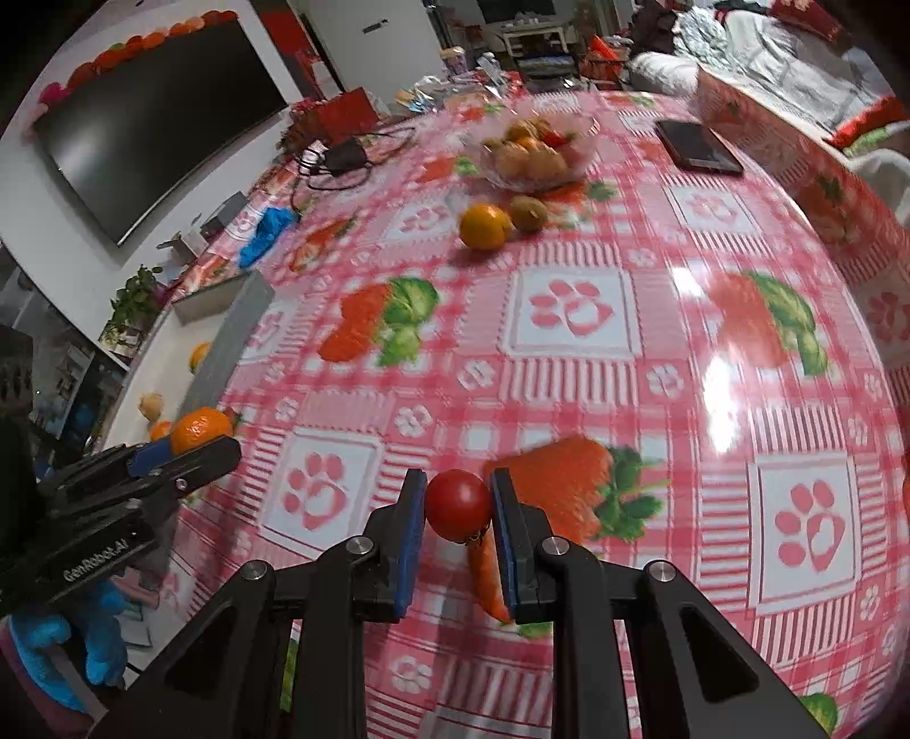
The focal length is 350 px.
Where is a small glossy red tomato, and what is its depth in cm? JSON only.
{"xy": [459, 501], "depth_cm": 10.4}
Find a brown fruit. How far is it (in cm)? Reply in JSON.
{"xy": [529, 214], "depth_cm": 21.9}
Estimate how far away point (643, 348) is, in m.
0.161
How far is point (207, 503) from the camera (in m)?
0.192
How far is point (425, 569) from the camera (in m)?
0.136
